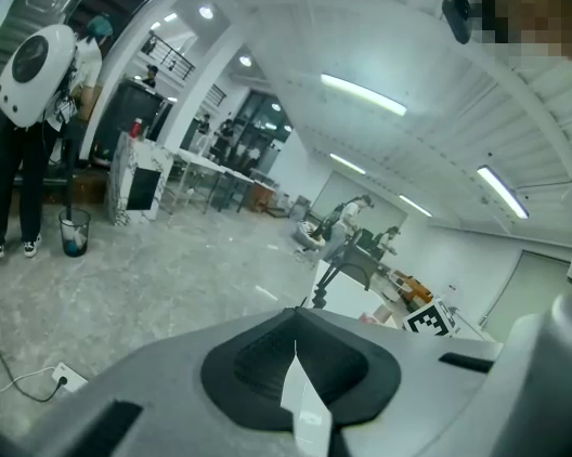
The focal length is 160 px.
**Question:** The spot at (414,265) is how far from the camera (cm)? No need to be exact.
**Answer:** Approx. 422 centimetres.

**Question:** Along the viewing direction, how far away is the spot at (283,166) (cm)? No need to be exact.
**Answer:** Approx. 483 centimetres.

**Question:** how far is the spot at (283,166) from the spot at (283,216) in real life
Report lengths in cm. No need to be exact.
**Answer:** Approx. 157 centimetres.

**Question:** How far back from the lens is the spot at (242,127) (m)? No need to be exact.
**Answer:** Approx. 4.79 metres.

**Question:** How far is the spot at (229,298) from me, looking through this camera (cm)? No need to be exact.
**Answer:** Approx. 128 centimetres.

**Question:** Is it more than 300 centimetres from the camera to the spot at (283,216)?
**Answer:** Yes.

